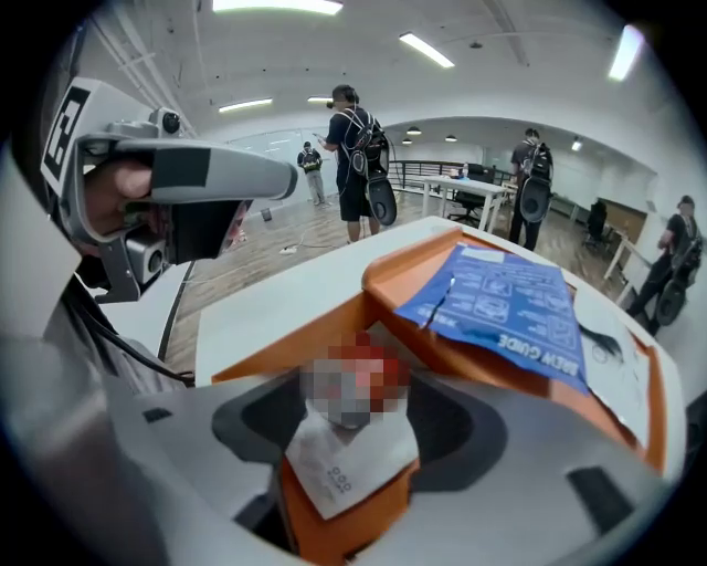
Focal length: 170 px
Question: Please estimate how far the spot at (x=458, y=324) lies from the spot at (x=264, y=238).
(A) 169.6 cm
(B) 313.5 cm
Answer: B

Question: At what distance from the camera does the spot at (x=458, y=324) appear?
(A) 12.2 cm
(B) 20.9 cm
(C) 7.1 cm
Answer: C

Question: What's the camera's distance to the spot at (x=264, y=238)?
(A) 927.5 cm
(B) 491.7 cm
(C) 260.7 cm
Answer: C

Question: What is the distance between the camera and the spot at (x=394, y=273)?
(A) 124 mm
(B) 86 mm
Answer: A

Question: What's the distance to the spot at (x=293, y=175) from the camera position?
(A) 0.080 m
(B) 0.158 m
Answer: A

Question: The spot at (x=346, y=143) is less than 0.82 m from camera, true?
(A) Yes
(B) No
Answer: B

